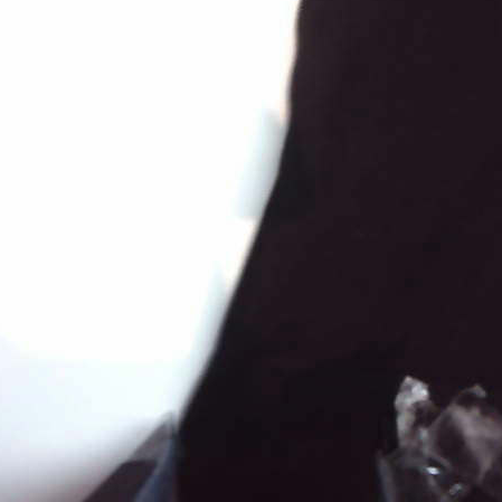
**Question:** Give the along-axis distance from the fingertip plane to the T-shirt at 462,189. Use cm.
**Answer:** About 7.1cm along the axis.

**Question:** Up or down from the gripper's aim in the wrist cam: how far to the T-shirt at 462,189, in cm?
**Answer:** Shift 1.9cm up to line up.

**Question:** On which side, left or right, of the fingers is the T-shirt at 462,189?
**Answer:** That's right.

